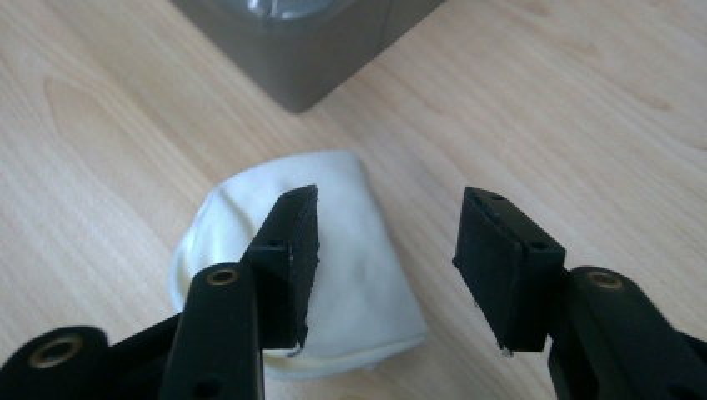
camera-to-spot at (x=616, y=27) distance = 8.4 inches
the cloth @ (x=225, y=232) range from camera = 5.8 inches
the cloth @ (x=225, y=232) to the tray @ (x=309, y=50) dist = 3.1 inches
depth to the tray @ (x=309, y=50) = 5.3 inches
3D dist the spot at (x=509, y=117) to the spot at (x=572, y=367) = 6.0 inches
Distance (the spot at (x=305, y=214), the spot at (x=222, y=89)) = 4.7 inches
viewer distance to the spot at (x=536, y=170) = 7.3 inches
